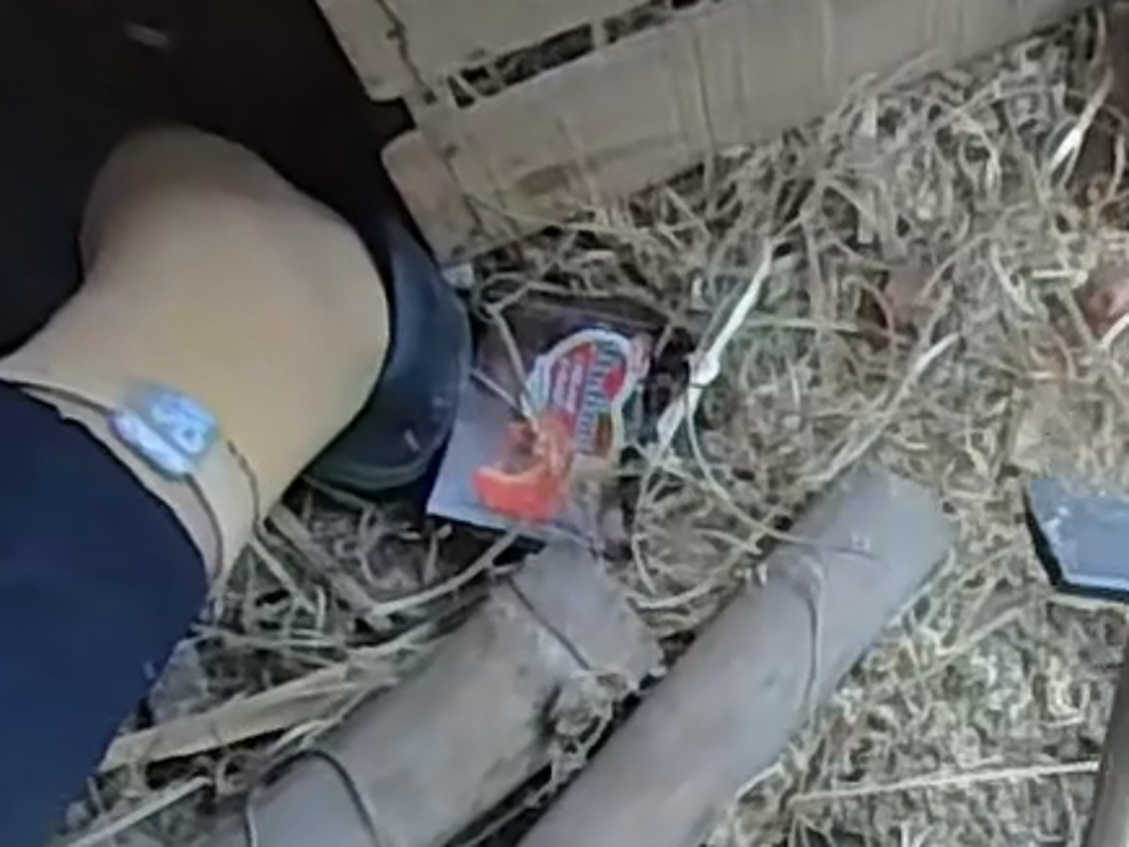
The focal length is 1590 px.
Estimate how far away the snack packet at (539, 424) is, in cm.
56.9
